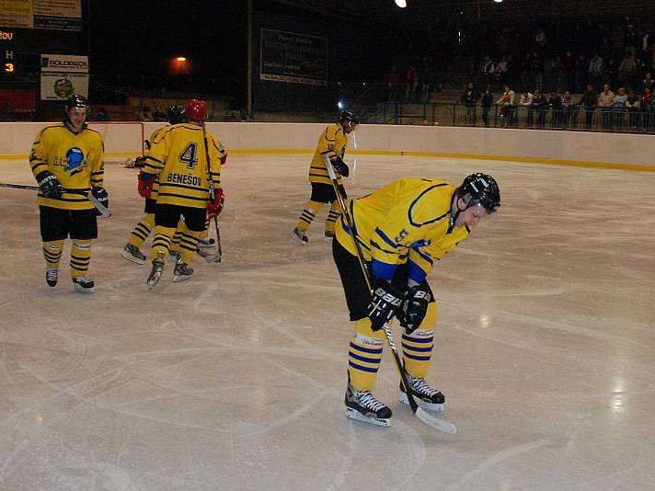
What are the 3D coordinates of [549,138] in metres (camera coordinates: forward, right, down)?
(16.56, 4.30, -2.07)

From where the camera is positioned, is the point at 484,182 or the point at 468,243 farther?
the point at 468,243

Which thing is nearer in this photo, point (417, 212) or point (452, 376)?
point (417, 212)

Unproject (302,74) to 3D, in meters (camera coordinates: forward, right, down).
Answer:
(22.22, -0.66, -4.46)

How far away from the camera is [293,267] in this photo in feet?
21.2

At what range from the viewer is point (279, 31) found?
21.8 meters

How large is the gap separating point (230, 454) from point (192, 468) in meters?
0.17

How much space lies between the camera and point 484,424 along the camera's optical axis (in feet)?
11.2

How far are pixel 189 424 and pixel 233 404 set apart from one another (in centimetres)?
28

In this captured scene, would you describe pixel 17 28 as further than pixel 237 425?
Yes

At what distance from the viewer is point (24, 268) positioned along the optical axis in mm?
6180

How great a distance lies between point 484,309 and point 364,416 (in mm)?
2106

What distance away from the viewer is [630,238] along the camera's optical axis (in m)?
8.00

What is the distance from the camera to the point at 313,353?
4.30m

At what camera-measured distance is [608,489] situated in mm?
2833

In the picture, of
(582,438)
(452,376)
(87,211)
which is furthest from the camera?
(87,211)

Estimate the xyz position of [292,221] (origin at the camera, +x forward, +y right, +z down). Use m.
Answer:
(8.69, -0.36, -0.25)

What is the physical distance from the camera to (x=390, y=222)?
118 inches

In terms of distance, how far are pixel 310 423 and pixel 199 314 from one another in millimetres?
1846

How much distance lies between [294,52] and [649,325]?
59.6 ft

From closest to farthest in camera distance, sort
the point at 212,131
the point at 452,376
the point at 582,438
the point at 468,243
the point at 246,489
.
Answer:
the point at 246,489
the point at 582,438
the point at 452,376
the point at 468,243
the point at 212,131

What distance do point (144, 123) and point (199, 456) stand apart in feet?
45.1

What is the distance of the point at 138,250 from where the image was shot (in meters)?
6.30
